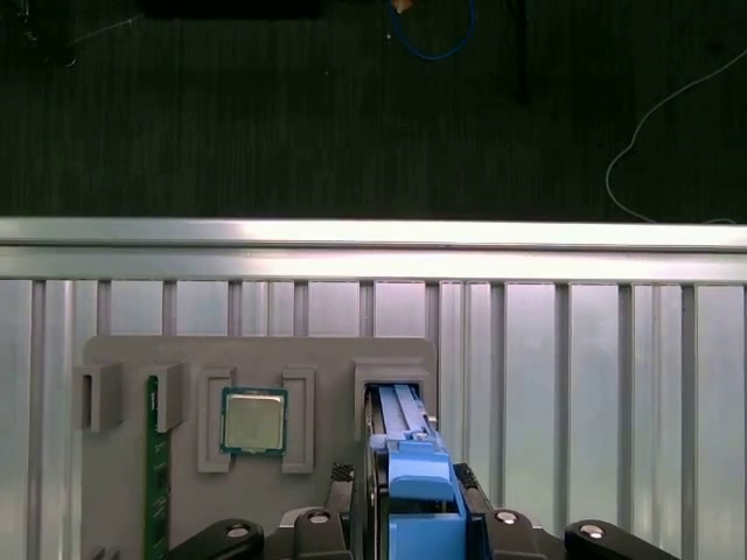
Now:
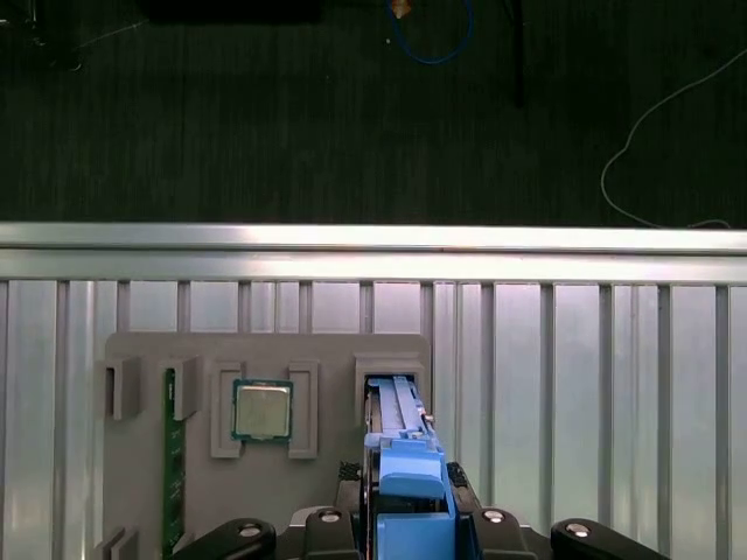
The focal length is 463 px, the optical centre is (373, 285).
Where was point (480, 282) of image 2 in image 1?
[489, 282]
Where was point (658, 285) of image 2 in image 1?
[682, 285]
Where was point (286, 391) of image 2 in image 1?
[280, 400]
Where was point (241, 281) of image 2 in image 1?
[231, 281]
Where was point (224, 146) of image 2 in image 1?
[221, 143]
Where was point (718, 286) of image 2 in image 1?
[745, 286]
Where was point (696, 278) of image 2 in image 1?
[722, 277]
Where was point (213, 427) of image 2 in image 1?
[200, 439]
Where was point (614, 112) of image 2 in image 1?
[619, 109]
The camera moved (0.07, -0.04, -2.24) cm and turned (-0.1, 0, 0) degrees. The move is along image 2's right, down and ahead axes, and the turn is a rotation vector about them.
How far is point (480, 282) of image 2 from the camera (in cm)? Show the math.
Same point in image 1: (489, 282)
Lens distortion: small
Without the rotation = (489, 282) rotated by (0.1, 0, 0) degrees = (489, 281)
Parallax in x = 489 - 480 = 9 px, too small to triangulate
Depth by eye ~ 30.5 cm
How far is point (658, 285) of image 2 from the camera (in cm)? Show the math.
Same point in image 1: (682, 285)
Lens distortion: small
Without the rotation = (682, 285) rotated by (0.1, 0, 0) degrees = (682, 284)
Parallax in x = 682 - 658 = 24 px
Pixels from centre = 682 - 373 = 309 px
Depth = (focal length * move right - pixels from centre * move ahead) / parallax = (463 * 0.07 - 309 * (-2.24)) / 24 = (32.41 - (-692.16)) / 24 = 724.57 / 24 = 30.2 cm
